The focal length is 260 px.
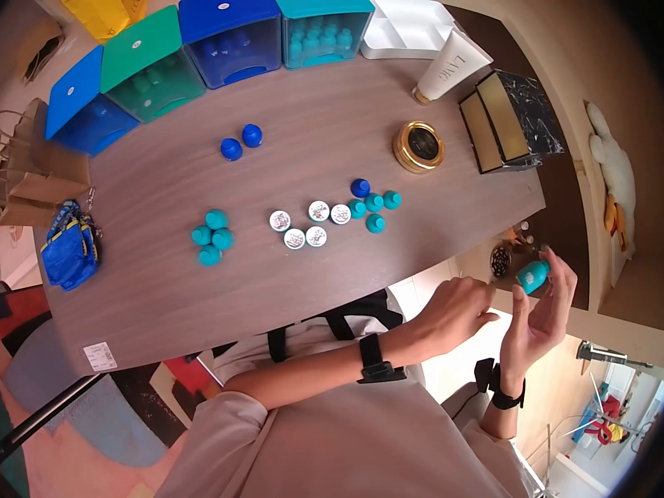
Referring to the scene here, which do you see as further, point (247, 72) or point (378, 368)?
point (247, 72)

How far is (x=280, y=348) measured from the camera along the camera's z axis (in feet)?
1.213

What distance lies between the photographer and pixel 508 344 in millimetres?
220

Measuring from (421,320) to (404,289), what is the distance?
870 millimetres

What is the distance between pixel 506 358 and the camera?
0.742 feet

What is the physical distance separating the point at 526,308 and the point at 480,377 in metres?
0.172

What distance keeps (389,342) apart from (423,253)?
14.8cm

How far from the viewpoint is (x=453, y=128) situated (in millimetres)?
357

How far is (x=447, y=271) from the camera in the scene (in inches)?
43.72

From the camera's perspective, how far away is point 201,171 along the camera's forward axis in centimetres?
30.3

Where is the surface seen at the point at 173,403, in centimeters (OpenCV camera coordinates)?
(-49.8, 50.5, 59.0)

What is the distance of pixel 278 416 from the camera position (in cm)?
28.6

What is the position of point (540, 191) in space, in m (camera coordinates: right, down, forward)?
(0.450, -0.119, 0.397)

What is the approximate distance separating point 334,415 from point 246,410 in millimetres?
120

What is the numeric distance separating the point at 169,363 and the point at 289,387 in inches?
32.36

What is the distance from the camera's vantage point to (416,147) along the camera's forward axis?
0.315 meters

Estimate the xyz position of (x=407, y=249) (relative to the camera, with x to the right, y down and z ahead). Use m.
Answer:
(0.110, 0.000, 0.357)

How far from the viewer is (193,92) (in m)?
0.286

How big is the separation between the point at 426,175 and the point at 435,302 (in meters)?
0.183
